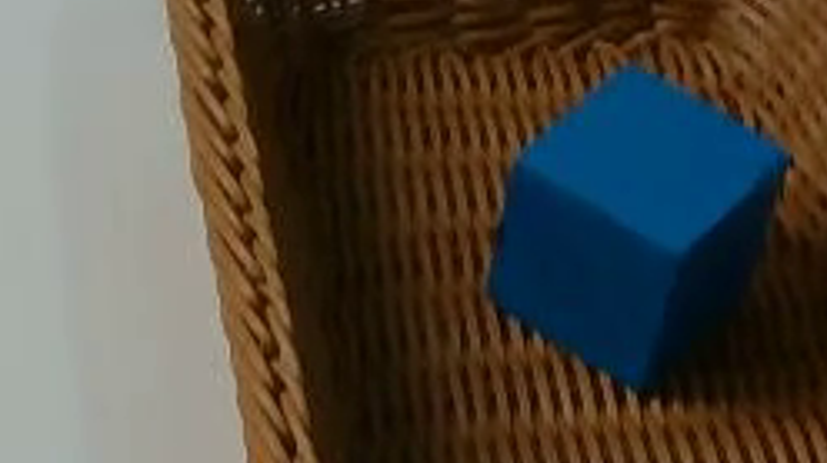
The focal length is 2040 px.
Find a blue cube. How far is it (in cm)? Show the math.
Location: (638, 214)
Edge pixels: (564, 346), (699, 100)
Size in the image = √((699 - 564)² + (346 - 100)²) = 281 px
Actual size ≈ 6.9 cm
Depth = focal length · actual size / size in the image = 2040 · 6.9 / 281 = 50.1 cm
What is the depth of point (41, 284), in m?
0.54
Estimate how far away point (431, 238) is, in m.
0.55
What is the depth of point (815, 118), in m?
0.56
